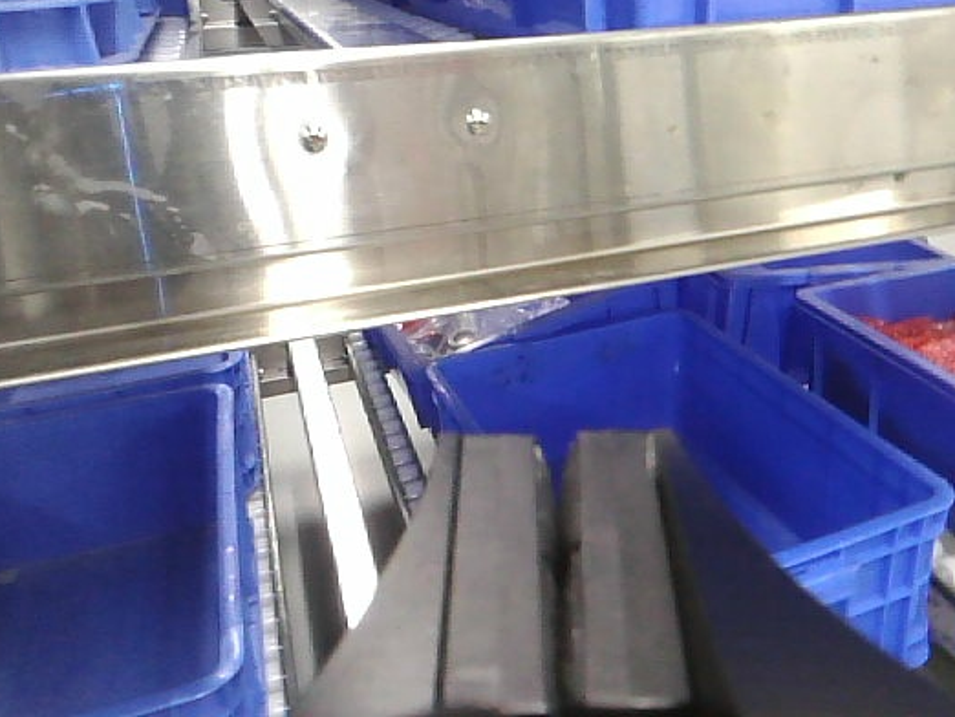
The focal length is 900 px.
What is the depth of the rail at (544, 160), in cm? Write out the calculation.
True size: about 9.8 cm
Edges: (535, 40), (554, 291)
Size in pixels = sqrt((554 - 535)^2 + (291 - 40)^2) = 252 px
Depth = focal length * true size / size in pixels = 900 * 9.8 / 252 = 35.0 cm
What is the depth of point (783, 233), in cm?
39.2
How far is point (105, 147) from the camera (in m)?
0.280
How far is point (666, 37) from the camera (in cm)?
34.6
